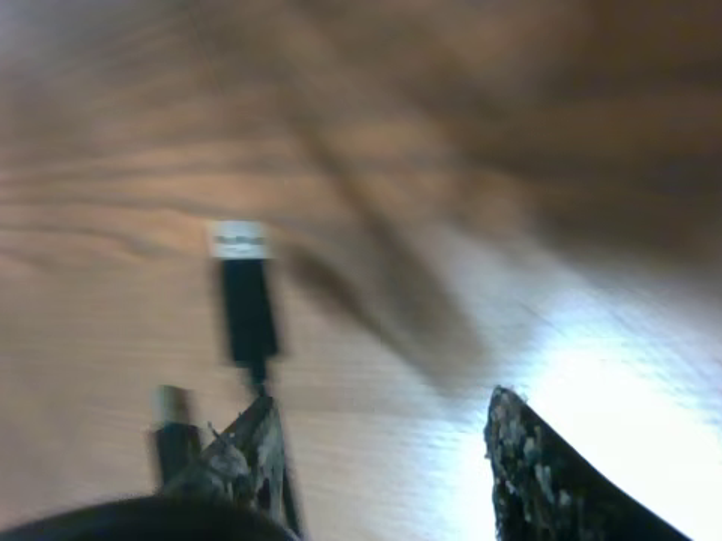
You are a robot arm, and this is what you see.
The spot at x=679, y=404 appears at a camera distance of twelve centimetres.
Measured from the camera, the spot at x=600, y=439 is thirteen centimetres away.
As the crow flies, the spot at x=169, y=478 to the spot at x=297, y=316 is twelve centimetres.
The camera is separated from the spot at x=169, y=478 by twenty-four centimetres.
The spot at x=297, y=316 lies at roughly eighteen centimetres from the camera.
